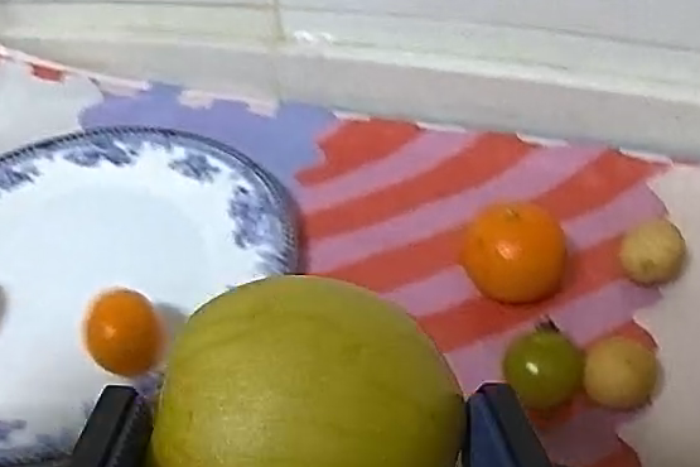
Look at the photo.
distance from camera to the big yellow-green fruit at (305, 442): 0.10 metres.
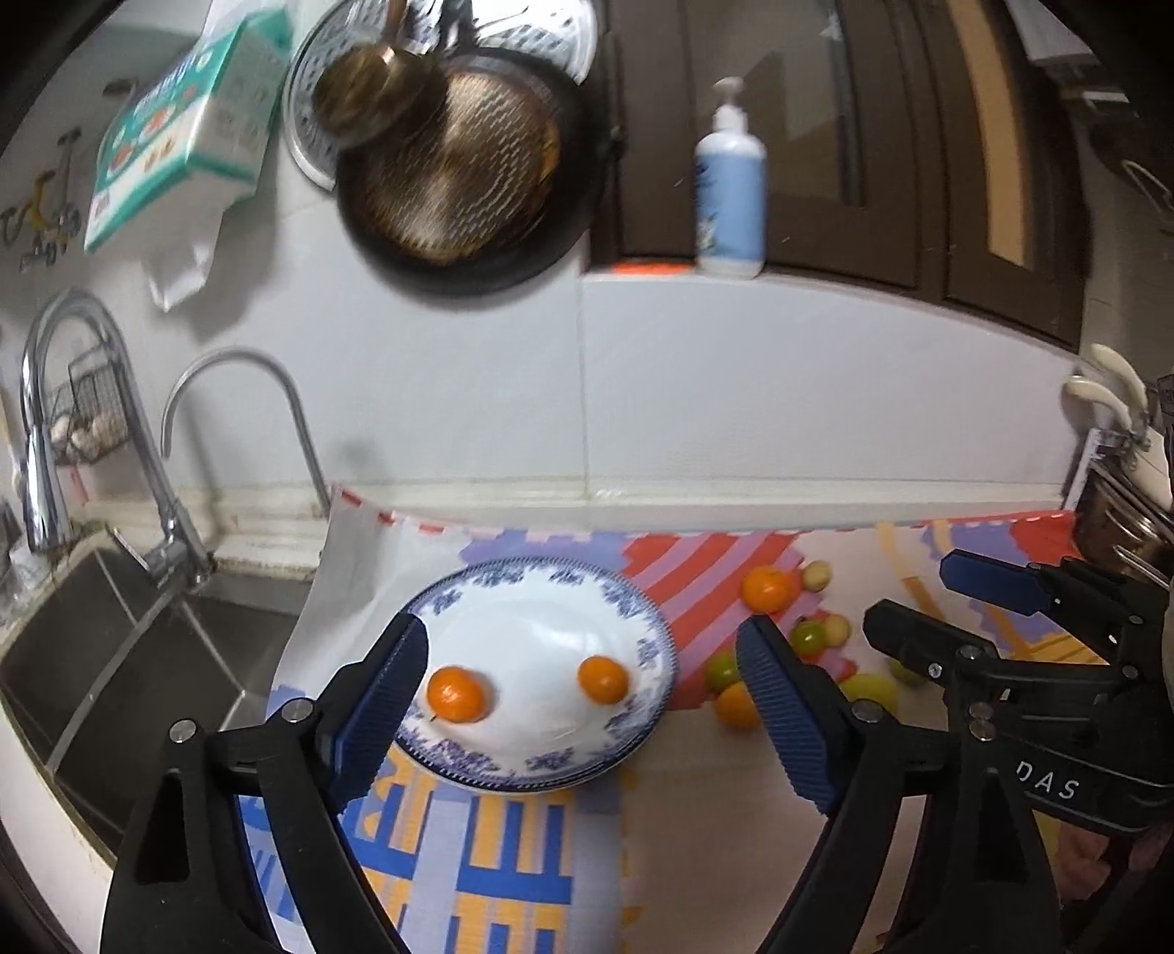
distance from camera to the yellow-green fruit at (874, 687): 0.22 metres.
